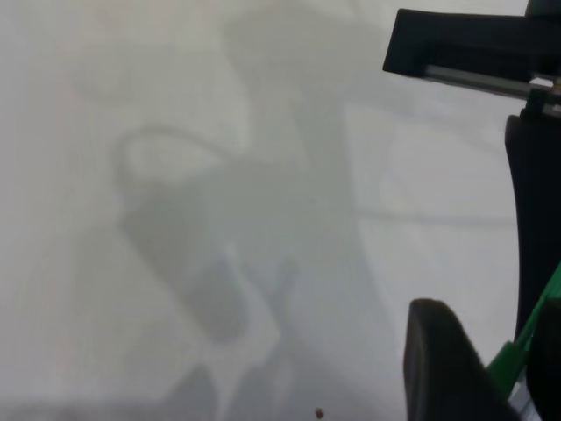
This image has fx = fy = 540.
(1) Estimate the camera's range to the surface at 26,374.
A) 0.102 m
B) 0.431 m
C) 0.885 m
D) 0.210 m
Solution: D
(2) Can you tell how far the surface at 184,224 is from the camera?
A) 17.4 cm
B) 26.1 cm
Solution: B
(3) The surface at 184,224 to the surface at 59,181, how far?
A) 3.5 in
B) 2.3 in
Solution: B
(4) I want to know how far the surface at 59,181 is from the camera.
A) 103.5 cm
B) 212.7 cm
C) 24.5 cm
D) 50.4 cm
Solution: C
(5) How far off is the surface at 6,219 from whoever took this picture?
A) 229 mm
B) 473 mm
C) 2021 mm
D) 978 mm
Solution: A
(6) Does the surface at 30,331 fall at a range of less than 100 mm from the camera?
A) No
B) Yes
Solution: A
